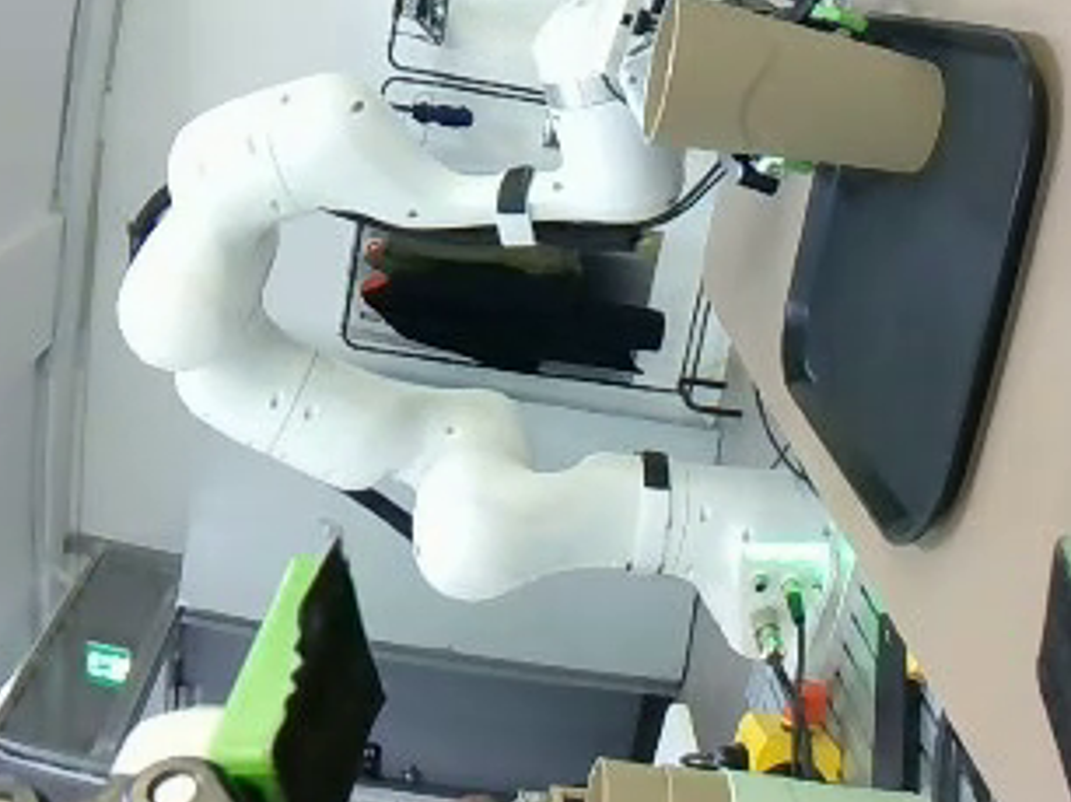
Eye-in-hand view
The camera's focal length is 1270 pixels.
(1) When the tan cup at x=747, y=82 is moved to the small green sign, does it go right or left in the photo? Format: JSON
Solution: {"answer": "left"}
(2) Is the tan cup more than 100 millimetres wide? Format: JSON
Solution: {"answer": false}
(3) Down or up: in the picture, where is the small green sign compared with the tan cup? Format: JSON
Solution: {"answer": "down"}
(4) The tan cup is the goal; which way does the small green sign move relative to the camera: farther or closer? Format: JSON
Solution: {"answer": "closer"}
